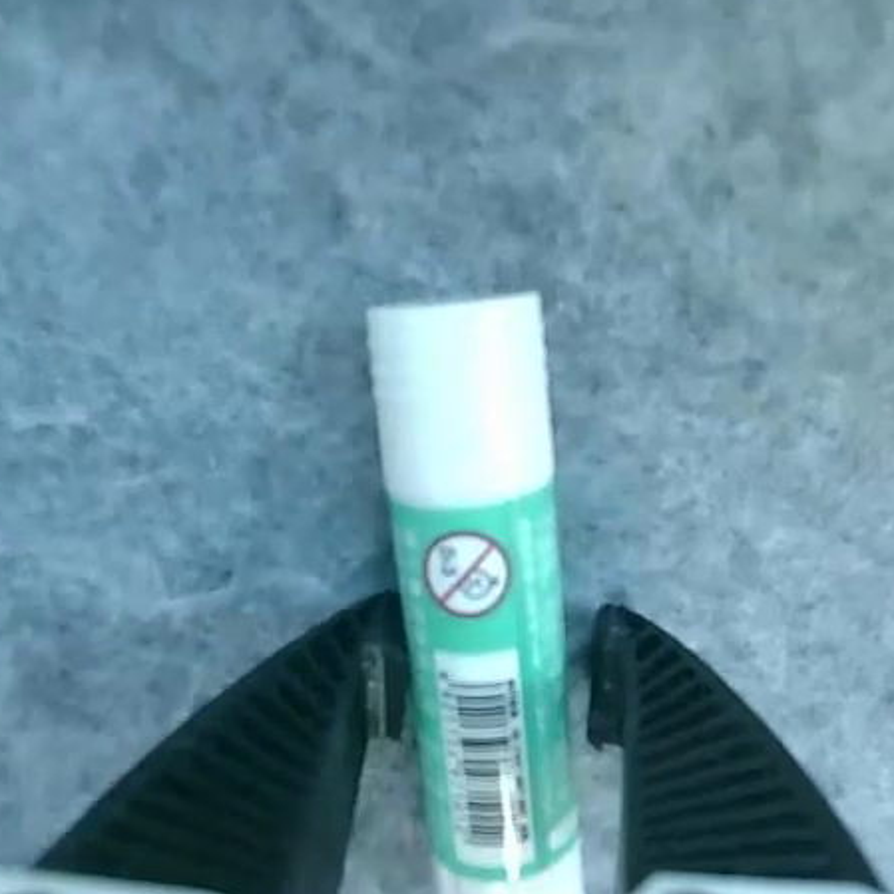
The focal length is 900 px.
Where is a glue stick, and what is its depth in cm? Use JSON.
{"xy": [458, 369], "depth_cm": 9.8}
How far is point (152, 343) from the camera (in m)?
0.110
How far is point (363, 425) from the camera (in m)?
0.113
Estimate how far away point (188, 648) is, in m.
0.120
